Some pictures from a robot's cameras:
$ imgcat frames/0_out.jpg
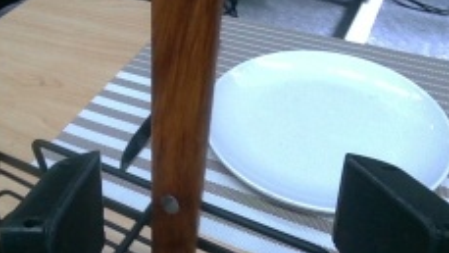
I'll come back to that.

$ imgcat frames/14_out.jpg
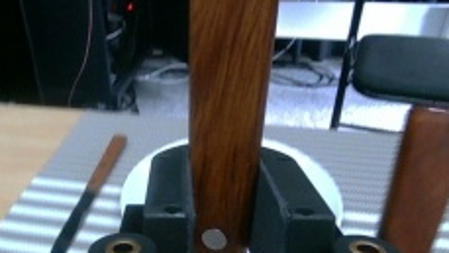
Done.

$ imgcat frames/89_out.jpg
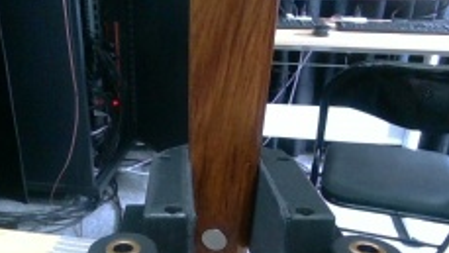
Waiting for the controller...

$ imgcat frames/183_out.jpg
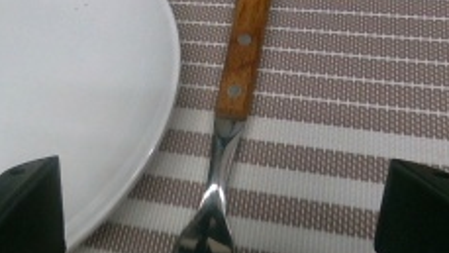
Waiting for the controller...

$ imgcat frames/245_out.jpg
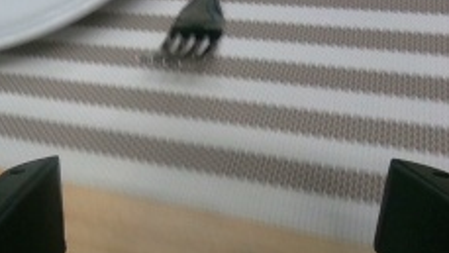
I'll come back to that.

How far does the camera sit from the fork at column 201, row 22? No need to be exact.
195 mm

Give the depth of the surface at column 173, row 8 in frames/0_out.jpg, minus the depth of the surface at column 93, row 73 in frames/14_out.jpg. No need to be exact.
-1551 mm

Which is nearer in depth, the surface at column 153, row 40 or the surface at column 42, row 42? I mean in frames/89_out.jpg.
the surface at column 42, row 42

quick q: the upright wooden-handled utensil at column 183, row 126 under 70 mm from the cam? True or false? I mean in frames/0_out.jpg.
false

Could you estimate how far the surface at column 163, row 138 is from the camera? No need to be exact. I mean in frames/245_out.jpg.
164 mm

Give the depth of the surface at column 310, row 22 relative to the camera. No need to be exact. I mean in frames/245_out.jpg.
192 mm

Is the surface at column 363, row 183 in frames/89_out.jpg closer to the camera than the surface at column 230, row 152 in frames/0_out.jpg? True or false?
false

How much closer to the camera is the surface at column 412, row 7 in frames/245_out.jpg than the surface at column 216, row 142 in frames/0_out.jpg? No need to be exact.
155 mm

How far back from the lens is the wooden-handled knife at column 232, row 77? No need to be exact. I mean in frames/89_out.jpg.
83 mm

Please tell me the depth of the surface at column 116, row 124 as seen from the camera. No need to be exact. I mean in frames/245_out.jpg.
170 mm

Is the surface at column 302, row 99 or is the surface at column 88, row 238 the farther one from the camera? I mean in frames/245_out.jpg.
the surface at column 302, row 99

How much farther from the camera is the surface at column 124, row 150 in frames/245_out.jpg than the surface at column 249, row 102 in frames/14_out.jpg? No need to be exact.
79 mm

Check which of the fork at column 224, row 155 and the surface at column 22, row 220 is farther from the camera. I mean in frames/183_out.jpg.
the fork at column 224, row 155

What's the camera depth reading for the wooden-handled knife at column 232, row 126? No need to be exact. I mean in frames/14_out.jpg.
85 mm

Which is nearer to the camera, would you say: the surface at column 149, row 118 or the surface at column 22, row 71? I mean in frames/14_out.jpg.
the surface at column 149, row 118

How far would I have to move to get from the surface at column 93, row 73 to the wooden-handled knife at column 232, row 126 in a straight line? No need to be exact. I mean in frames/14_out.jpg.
1660 mm

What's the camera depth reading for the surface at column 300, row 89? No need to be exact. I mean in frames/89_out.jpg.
1972 mm

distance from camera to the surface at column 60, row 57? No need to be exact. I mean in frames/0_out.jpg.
461 mm

